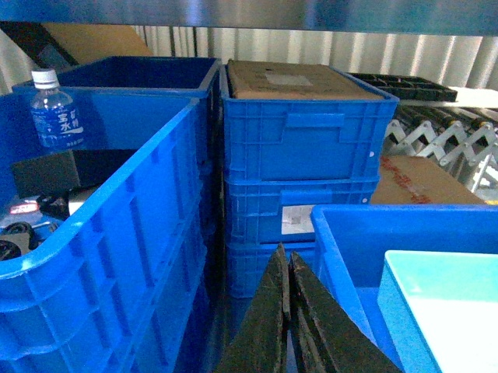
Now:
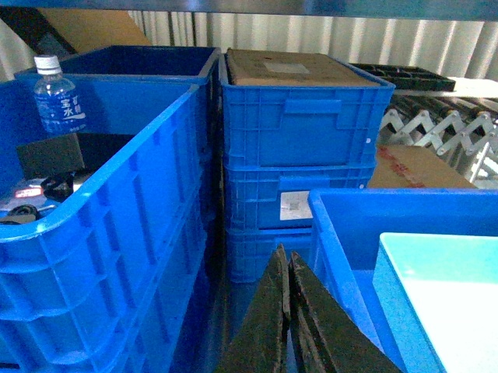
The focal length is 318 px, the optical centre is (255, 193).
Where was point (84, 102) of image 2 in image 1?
[82, 116]
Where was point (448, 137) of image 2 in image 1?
[451, 147]
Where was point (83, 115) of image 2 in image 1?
[81, 129]
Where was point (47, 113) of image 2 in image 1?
[43, 128]
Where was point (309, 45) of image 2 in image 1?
[310, 55]
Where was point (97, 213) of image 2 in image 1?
[90, 241]
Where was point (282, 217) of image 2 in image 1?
[283, 232]
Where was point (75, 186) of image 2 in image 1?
[71, 204]
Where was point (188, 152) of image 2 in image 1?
[188, 167]
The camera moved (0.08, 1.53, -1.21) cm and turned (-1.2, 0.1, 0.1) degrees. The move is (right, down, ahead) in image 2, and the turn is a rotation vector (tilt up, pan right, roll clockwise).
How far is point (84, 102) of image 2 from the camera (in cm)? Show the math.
In image 1: (82, 116)
Lens distortion: small
Without the rotation = (82, 116) rotated by (1.2, -0.1, -0.1) degrees = (80, 109)
Shift in y = 109 - 102 = 7 px, too small to triangulate
Estimated depth ≈ 57.4 cm
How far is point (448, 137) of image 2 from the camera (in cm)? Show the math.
In image 1: (451, 147)
Lens distortion: small
Without the rotation = (451, 147) rotated by (1.2, -0.1, -0.1) degrees = (451, 140)
Shift in x = 451 - 448 = 3 px, too small to triangulate
Estimated depth ≈ 114.0 cm
